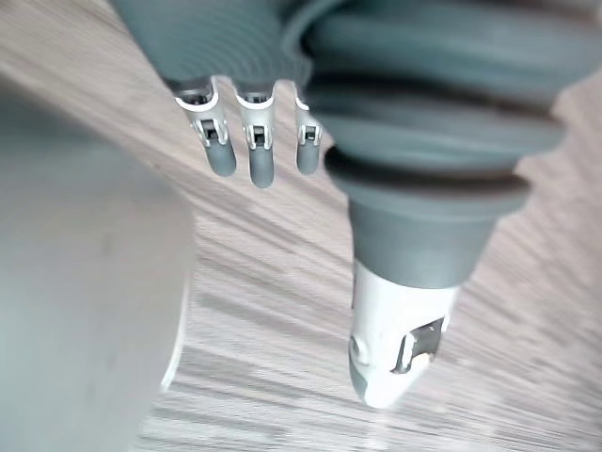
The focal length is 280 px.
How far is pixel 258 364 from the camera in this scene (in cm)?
61.2

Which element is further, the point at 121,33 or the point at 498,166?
the point at 121,33

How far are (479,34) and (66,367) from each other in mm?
146

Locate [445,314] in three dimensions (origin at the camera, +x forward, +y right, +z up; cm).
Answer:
(7.2, 3.5, -2.0)

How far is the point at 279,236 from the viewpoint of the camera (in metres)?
0.625

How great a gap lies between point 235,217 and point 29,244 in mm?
488

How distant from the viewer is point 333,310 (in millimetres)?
702

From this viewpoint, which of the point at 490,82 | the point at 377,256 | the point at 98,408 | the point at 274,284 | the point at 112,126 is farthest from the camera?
the point at 274,284

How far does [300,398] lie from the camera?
667 millimetres

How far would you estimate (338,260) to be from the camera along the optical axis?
0.702 metres

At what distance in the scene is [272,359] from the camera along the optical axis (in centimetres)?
62.8

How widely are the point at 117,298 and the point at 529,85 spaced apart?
5.70 inches

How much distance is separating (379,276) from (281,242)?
56.6 cm

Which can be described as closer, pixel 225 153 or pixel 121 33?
pixel 225 153

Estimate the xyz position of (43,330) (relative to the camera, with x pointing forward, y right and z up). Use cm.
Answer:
(9.4, -8.8, -3.2)

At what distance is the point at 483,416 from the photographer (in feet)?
3.229

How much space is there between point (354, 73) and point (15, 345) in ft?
0.405

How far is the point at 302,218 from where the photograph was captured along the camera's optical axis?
652 millimetres

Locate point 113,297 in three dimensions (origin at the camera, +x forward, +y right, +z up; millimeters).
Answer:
(117, -80, -26)

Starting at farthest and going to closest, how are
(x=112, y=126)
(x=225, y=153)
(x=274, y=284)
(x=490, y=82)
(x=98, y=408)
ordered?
(x=274, y=284), (x=112, y=126), (x=225, y=153), (x=98, y=408), (x=490, y=82)

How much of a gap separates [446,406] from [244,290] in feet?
2.530

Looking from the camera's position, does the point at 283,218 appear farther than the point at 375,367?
Yes

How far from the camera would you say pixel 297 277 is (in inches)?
25.58
